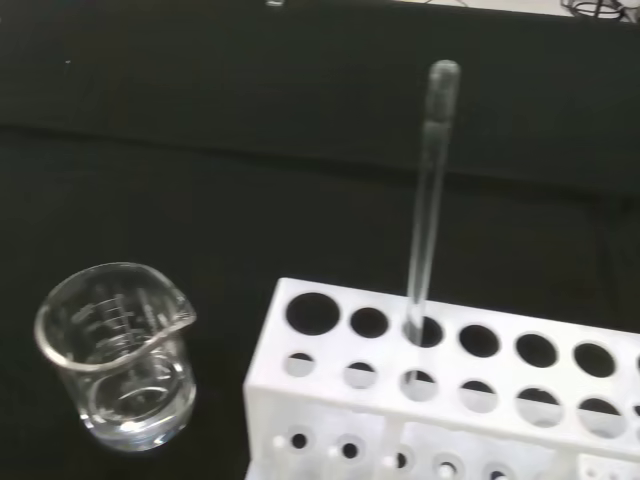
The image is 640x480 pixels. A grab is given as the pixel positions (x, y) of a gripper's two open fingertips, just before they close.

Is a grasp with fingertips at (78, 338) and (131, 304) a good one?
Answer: No

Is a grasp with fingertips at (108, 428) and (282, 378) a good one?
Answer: No

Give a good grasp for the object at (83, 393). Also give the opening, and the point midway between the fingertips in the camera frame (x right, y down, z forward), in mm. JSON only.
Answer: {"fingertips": [[37, 379], [204, 312]], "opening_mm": 90, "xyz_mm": [-107, 56, 332]}

